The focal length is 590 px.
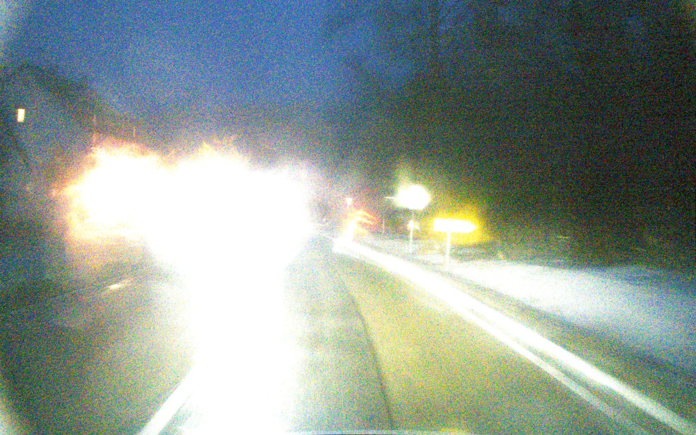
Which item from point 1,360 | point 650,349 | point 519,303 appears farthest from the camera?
point 519,303

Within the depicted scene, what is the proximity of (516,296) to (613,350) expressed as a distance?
515cm

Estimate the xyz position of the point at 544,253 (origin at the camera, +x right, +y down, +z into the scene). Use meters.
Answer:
(5.90, 1.17, 18.08)

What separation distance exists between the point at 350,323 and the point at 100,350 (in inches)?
131

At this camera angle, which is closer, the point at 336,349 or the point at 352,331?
the point at 336,349

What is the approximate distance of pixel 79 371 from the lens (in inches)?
229

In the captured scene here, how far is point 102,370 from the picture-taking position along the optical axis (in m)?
5.93

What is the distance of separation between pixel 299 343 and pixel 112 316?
133 inches

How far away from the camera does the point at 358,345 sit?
22.9 feet

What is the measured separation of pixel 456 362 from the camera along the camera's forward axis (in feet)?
20.9

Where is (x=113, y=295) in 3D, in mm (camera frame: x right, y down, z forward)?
(-4613, 1499, 11224)

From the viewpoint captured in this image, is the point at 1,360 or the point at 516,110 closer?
the point at 1,360

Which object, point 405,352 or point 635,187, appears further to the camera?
point 635,187

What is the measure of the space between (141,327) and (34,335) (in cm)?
130

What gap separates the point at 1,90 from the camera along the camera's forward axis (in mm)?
55687

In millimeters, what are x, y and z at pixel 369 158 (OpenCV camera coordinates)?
(654, -2113, 23474)

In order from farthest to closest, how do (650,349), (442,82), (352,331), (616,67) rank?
(442,82) → (616,67) → (352,331) → (650,349)

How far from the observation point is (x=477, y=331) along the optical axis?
26.2 ft

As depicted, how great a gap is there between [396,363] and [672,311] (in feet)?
13.8

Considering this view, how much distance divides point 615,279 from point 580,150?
19.6 feet

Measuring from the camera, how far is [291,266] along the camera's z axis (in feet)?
58.9

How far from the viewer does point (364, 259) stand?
65.7 ft

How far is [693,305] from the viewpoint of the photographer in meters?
7.91
